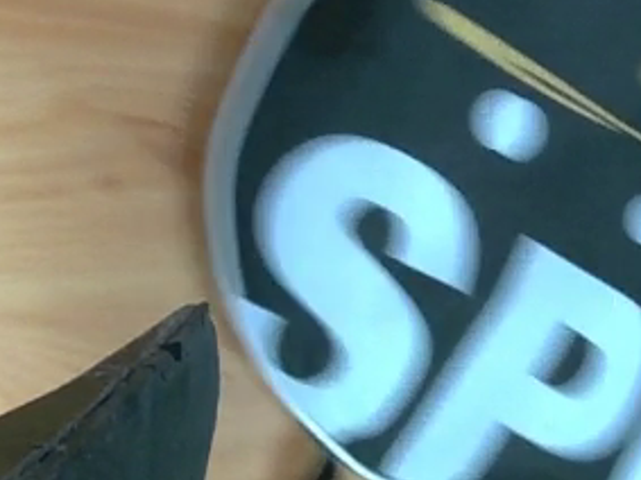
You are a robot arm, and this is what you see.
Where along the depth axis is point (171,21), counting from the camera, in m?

0.318 m

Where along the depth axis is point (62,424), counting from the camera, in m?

0.101 m

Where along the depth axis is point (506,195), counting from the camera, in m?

0.336 m

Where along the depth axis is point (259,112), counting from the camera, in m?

0.313 m

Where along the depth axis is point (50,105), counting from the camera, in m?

0.313 m

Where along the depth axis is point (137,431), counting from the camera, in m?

0.112 m

